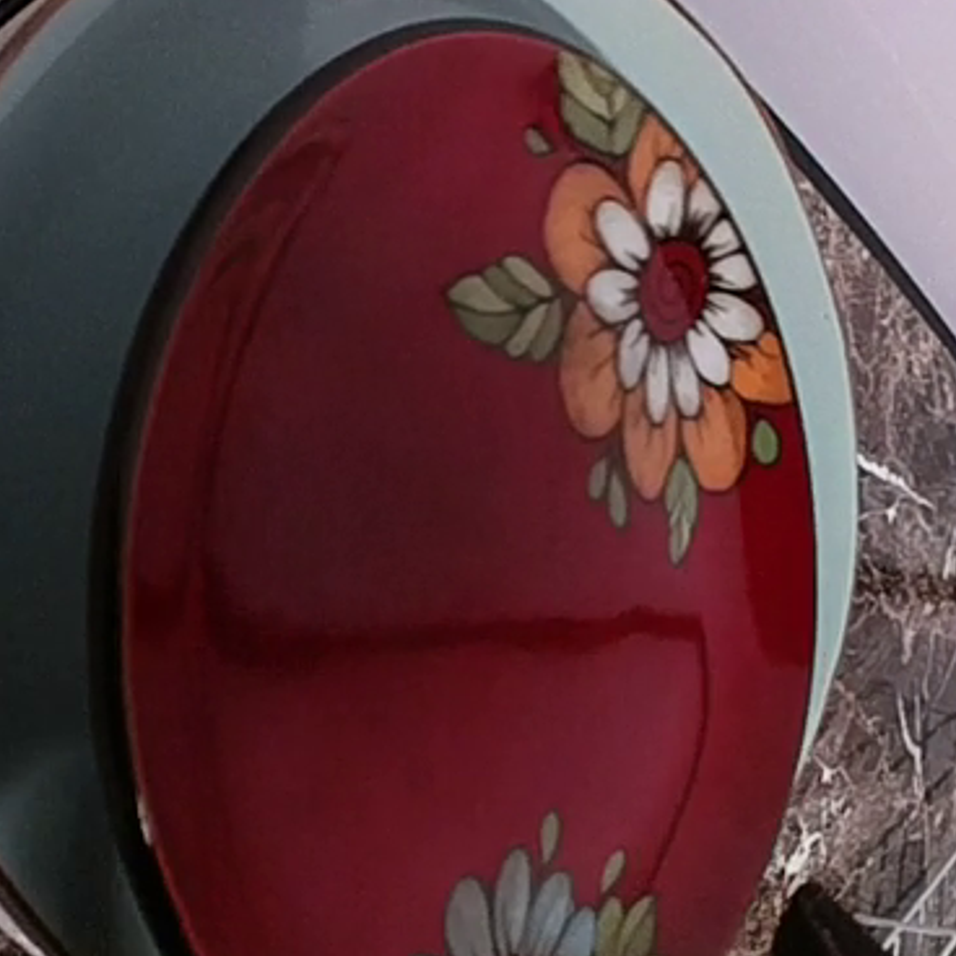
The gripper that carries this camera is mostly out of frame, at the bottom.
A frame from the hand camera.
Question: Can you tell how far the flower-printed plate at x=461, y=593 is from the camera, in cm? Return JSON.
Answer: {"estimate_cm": 11.7}

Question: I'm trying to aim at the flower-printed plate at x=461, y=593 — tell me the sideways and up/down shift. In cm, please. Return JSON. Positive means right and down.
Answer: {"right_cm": -0.9, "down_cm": -2.4}

